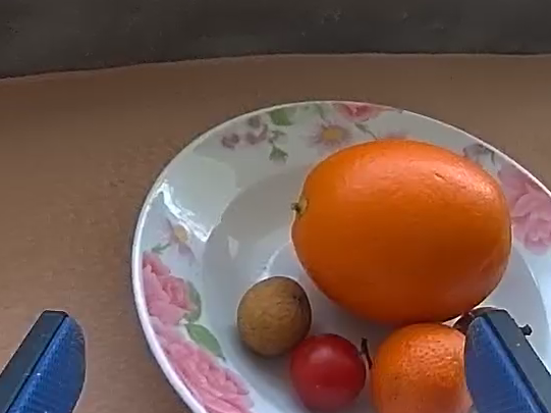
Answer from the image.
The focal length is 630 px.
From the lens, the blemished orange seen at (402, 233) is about 18.7 centimetres away.
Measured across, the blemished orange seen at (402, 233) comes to 7.3 centimetres.
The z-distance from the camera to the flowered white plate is 23.1 centimetres.
